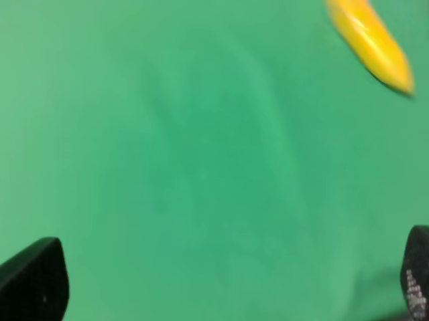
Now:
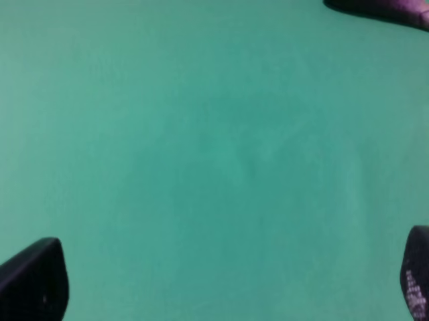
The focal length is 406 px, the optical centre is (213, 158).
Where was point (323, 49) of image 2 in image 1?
out of view
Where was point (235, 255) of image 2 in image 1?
[142, 219]
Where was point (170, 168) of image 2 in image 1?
[43, 148]
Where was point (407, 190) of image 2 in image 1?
[292, 96]
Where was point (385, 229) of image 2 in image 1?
[280, 142]
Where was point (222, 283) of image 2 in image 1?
[136, 252]
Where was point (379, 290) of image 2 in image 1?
[287, 204]
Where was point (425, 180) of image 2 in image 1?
[307, 80]
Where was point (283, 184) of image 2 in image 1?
[172, 127]
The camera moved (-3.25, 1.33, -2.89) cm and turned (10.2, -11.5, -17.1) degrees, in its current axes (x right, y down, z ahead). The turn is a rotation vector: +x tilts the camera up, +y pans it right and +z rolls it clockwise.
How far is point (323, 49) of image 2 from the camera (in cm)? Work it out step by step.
In image 1: out of view, so can't triangulate
Depth by eye ≈ 53.6 cm
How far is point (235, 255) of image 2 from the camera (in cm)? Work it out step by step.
In image 1: (142, 219)
Lens distortion: small
With the camera's turn undone = (142, 219) rotated by (-10.2, 11.5, 17.1) degrees = (196, 281)
Disparity in x = 196 - 235 = -39 px
Pixels from centre = 196 - 213 = -17 px
Depth = (focal length * move right - pixels from centre * move ahead) / disparity = (406 * (-3.25) - (-17) * (-2.89)) / (-39) = (-1319.5 - 49.13) / (-39) = -1368.63 / (-39) = 35.1 cm
